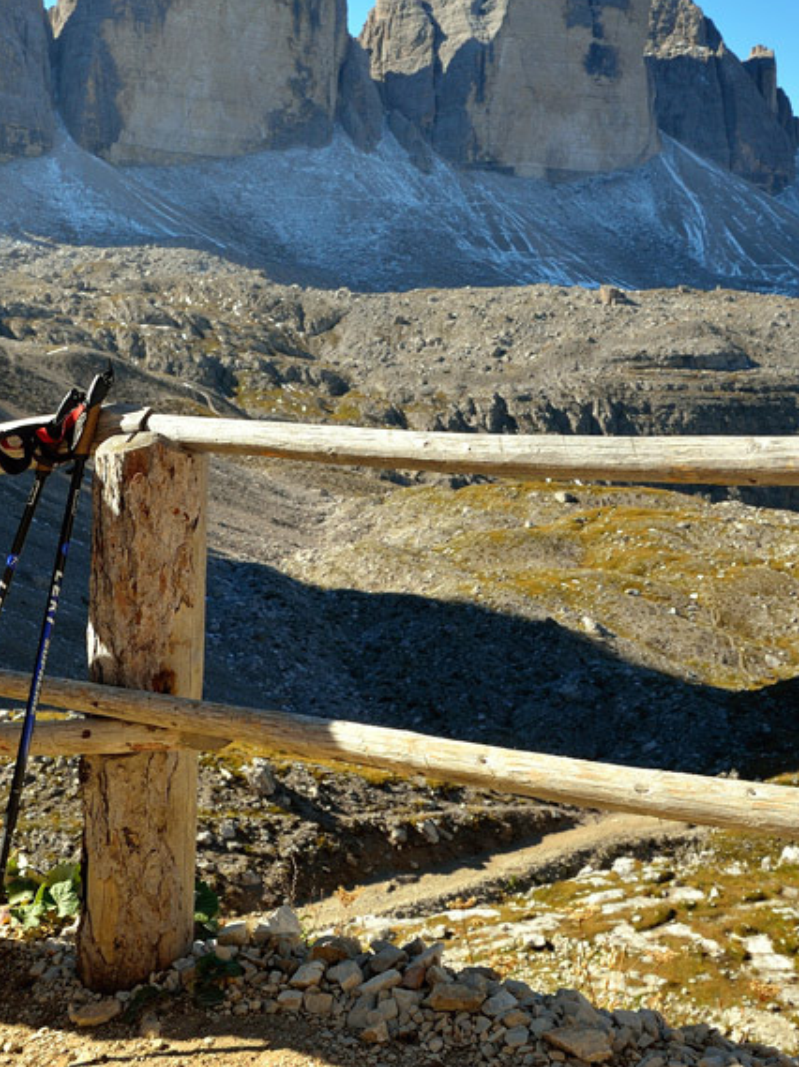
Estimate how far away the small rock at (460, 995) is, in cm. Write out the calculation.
Edges: (427, 997), (485, 997)
Actual size: about 23.8 cm
Apparent size = 485 - 427 = 58 px
Focal length: about 1180 px
Depth = focal length * actual size / apparent size = 1180 * 23.8 / 58 = 484.2 cm
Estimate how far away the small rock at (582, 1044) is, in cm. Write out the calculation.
Edges: (543, 1039), (612, 1044)
Actual size: about 26.3 cm
Apparent size = sqrt((612 - 543)^2 + (1044 - 1039)^2) = 69 px
Depth = focal length * actual size / apparent size = 1180 * 26.3 / 69 = 449.8 cm
